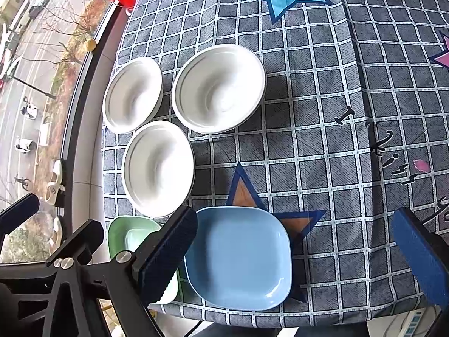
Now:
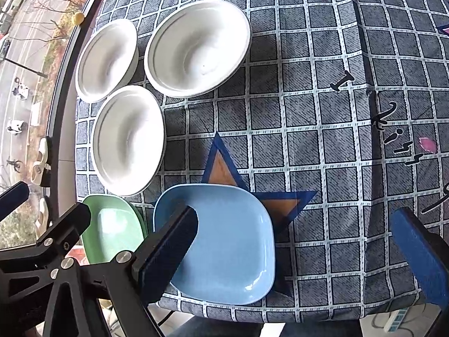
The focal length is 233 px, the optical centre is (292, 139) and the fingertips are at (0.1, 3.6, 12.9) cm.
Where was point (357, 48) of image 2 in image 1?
[357, 85]
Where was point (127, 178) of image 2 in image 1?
[156, 202]
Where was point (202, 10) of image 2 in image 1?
[219, 54]
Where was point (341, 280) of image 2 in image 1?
[349, 286]
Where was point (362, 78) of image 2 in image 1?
[361, 112]
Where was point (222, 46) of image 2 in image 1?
[239, 86]
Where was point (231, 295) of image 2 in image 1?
[252, 302]
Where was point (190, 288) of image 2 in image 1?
[214, 297]
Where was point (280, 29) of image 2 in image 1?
[290, 70]
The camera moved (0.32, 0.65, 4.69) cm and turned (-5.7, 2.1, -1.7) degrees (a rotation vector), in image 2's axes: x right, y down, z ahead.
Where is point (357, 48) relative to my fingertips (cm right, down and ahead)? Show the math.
Same point in image 1: (357, 85)
Lens distortion: too large to triangulate
Estimated depth: about 25.9 cm
Right of the camera: about 7.9 cm
Down from the camera: about -11.0 cm
From the fingertips = (right, down, depth) - fingertips = (7.9, -11.0, 25.9) - (0.1, 3.6, 12.9) = (7.8, -14.6, 13.0) cm
Would closing now pinch that exact spot? no
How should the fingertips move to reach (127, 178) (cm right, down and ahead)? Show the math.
Same point in image 1: (156, 202)
Lens distortion: too large to triangulate
Estimated depth: about 24.6 cm
Right of the camera: about -21.6 cm
Down from the camera: about 5.1 cm
From the fingertips = (right, down, depth) - fingertips = (-21.6, 5.1, 24.6) - (0.1, 3.6, 12.9) = (-21.7, 1.5, 11.7) cm
Would closing now pinch that exact spot? no
